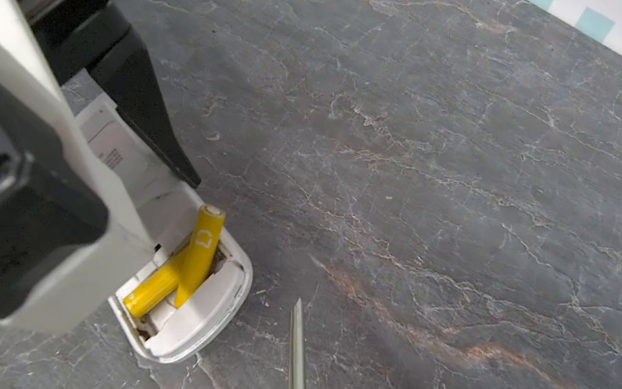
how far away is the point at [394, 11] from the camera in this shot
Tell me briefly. Looks like 403 millimeters.
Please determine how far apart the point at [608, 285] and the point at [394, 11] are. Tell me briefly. 269 millimeters or so.
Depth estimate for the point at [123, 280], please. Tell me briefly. 99 millimeters from the camera.
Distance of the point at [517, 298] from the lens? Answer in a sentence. The depth is 240 millimeters.
